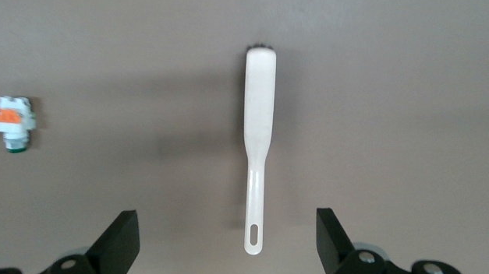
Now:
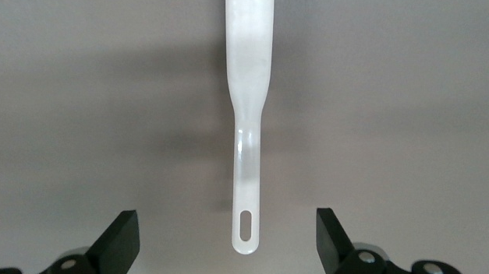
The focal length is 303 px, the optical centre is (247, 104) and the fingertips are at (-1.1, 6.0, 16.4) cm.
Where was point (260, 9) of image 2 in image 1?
[266, 96]
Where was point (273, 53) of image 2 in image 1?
[273, 118]
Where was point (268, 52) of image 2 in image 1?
[270, 123]
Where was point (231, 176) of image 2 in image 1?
[243, 201]
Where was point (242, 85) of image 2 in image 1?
[253, 141]
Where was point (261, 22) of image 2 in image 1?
[267, 106]
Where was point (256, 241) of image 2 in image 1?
[261, 245]
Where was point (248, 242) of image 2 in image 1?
[255, 246]
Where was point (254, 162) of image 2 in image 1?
[260, 192]
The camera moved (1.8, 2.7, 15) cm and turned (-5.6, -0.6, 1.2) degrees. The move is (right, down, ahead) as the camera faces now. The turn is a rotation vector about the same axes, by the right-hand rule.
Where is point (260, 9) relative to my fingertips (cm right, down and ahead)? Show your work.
Match in image 1: (266, 96)
Lens distortion: small
Without the rotation = (266, 96) rotated by (5.6, 0.6, -1.2) degrees = (269, 66)
Disparity in y = 66 - 9 = 57 px
Pixels from centre = 66 - 104 = -38 px
Depth = (focal length × move down - pixels from centre × move ahead) / disparity = (303 × 2.7 - (-38) × 15) / 57 = (818.1 - (-570)) / 57 = 1388.1 / 57 = 24.4 cm
Right of the camera = (x - centre x) × depth / focal length = (260 - 247) × 24.4 / 303 = 1.0 cm
Down from the camera = (y - centre y) × depth / focal length = (9 - 104) × 24.4 / 303 = -7.7 cm
Offset = (right, down, depth) - fingertips = (1.0, -7.7, 24.4) - (-1.1, 6.0, 16.4) = (2.1, -13.7, 8.0) cm
Would closing now pinch that exact spot? no
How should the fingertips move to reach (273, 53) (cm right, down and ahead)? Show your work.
Match in image 1: (273, 118)
Lens distortion: small
Without the rotation = (273, 118) rotated by (5.6, 0.6, -1.2) degrees = (276, 88)
Disparity in y = 88 - 53 = 35 px
Pixels from centre = 88 - 104 = -16 px
Depth = (focal length × move down - pixels from centre × move ahead) / disparity = (303 × 2.7 - (-16) × 15) / 35 = (818.1 - (-240)) / 35 = 1058.1 / 35 = 30.2 cm
Right of the camera = (x - centre x) × depth / focal length = (273 - 247) × 30.2 / 303 = 2.6 cm
Down from the camera = (y - centre y) × depth / focal length = (53 - 104) × 30.2 / 303 = -5.1 cm
Offset = (right, down, depth) - fingertips = (2.6, -5.1, 30.2) - (-1.1, 6.0, 16.4) = (3.7, -11.1, 13.8) cm
Would closing now pinch that exact spot? no
